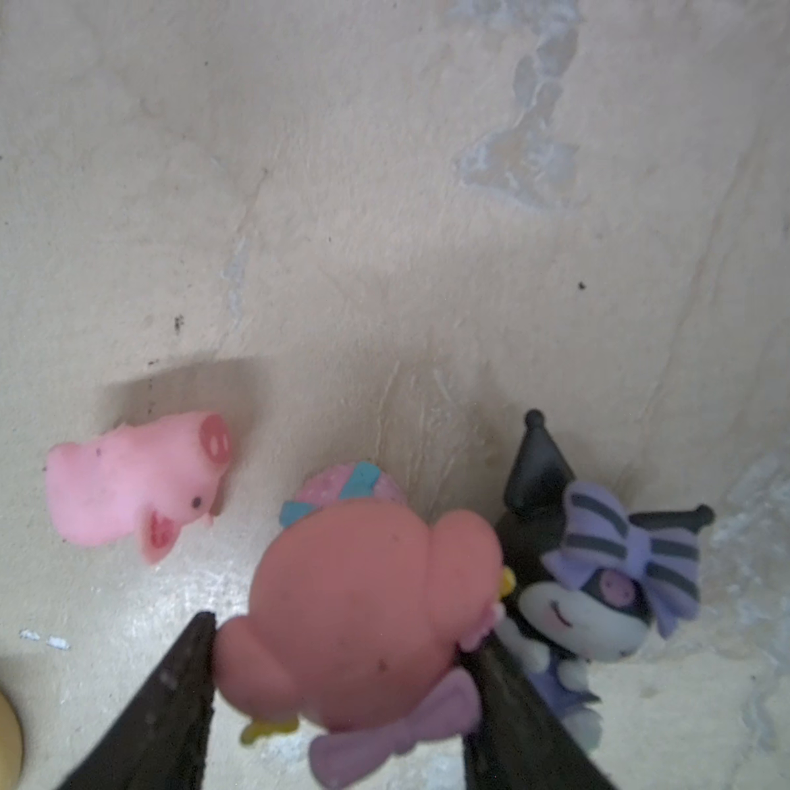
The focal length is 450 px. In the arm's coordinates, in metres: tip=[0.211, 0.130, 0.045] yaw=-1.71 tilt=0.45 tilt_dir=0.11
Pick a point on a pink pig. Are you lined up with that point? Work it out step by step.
Pink pig: pixel (135, 486)
Where the gripper would land: (331, 643)
Gap right in the picture ≈ -0.045 m
Gap up in the picture ≈ 0.030 m
Picture right, in the arm's axes = (cos(yaw), sin(yaw)) = (cos(-1.71), sin(-1.71)) = (-0.139, -0.990)
Picture up, in the arm's axes = (-sin(yaw), cos(yaw)) = (0.990, -0.139)
Move = gap right × picture right + gap up × picture up = -0.045 × (-0.139, -0.990) + 0.030 × (0.990, -0.139) = (0.036, 0.040) m
Goal = tip + move = (0.211, 0.130) + (0.036, 0.040) = (0.247, 0.170) m
Length of the move = √(0.036² + 0.040²) = 0.054 m
Lined up (within 0.02 m)? 0.054 ≥ 0.02, so no
